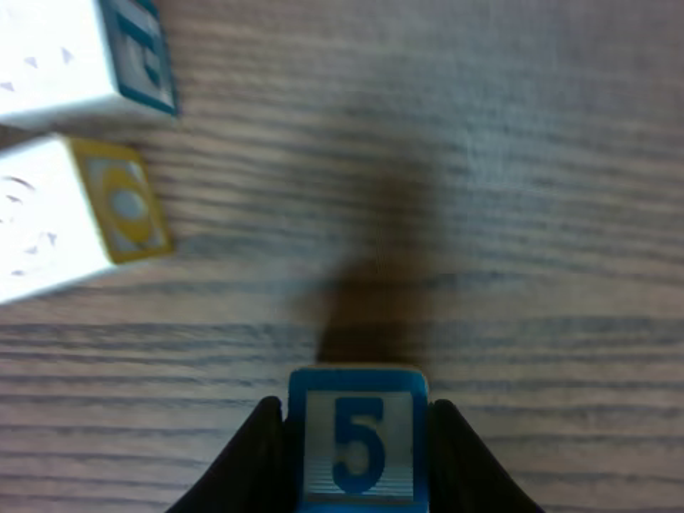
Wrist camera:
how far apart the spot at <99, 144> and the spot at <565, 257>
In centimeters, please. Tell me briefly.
12.0 cm
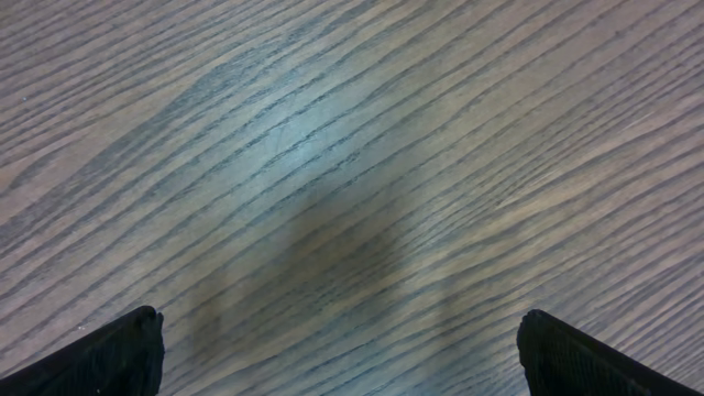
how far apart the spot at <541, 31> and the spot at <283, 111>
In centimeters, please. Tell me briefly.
13.2 cm
